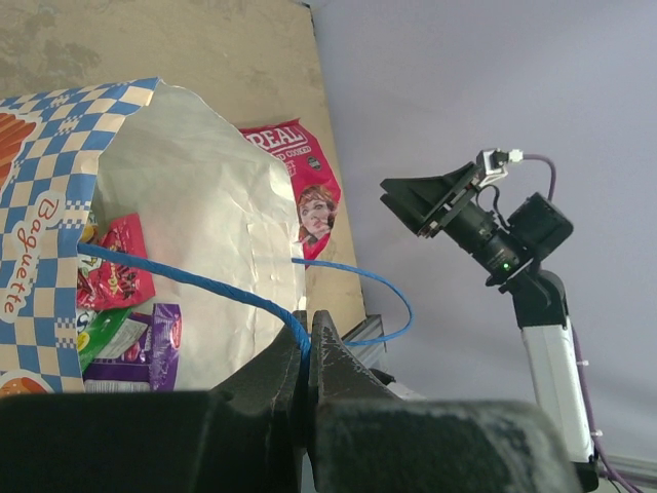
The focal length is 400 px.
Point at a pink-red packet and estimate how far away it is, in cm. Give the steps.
Location: (285, 141)
Opposite edges: (274, 126), (329, 235)
Apparent size = √((329 - 274)² + (235 - 126)²) = 122 px
True size ≈ 21.3 cm
Depth = focal length × true size / apparent size = 400 × 21.3 / 122 = 69.8 cm
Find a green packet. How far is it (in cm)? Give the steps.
Location: (99, 333)
Opposite edges: (89, 324), (108, 341)
Apparent size = √((108 - 89)² + (341 - 324)²) = 25 px
True size ≈ 2.5 cm
Depth = focal length × true size / apparent size = 400 × 2.5 / 25 = 40.0 cm
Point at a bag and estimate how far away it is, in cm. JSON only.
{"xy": [210, 197], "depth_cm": 37.4}
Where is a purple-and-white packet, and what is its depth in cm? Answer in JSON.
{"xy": [167, 320], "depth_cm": 38.1}
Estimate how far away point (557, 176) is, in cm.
73.1
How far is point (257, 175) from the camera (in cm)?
35.7
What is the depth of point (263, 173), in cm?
35.5
